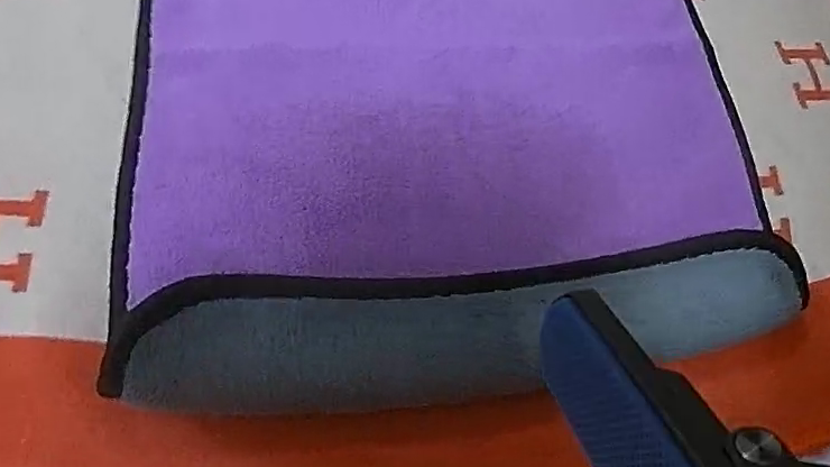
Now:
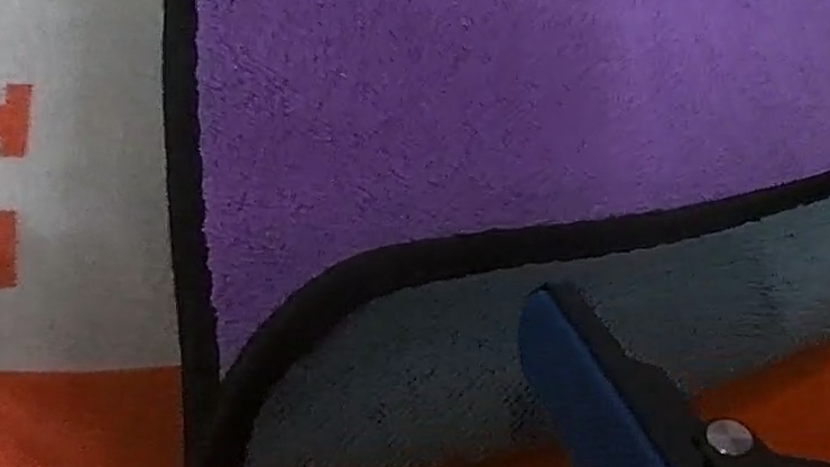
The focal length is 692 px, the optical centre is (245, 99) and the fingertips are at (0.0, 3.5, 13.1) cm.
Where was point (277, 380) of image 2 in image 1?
[143, 333]
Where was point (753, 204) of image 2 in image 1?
[506, 279]
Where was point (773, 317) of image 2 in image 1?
[521, 353]
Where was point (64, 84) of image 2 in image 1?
[67, 191]
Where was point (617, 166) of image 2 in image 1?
[387, 249]
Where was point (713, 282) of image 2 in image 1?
[460, 324]
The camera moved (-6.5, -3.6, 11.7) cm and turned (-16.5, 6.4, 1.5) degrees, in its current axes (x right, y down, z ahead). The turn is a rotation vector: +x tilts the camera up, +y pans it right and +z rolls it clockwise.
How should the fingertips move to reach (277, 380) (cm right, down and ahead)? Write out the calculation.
Same point in image 1: (143, 333)
Lens distortion: large, but it has little effect on this depth
With the camera's turn undone = (143, 333) rotated by (16.5, -6.4, -1.5) degrees = (73, 131)
Shift in y = 131 - 380 = -249 px
Pixels from centre = 131 - 99 = 32 px
Depth = (focal length * move down - pixels from centre * move ahead) / shift = (692 * (-3.6) - 32 * 11.7) / (-249) = (-2491.2 - 374.4) / (-249) = -2865.6 / (-249) = 11.5 cm
Right of the camera: about 0.5 cm
Down from the camera: about 5.0 cm
Offset = (right, down, depth) - fingertips = (0.5, 5.0, 11.5) - (0.0, 3.5, 13.1) = (0.5, 1.5, -1.6) cm
Between the fingers? maybe
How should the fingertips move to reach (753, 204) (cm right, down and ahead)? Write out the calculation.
Same point in image 1: (506, 279)
Lens distortion: too large to triangulate
Estimated depth: about 14.8 cm
Right of the camera: about 13.7 cm
Down from the camera: about 2.8 cm
Offset = (right, down, depth) - fingertips = (13.7, 2.8, 14.8) - (0.0, 3.5, 13.1) = (13.7, -0.7, 1.7) cm
Between the fingers? no
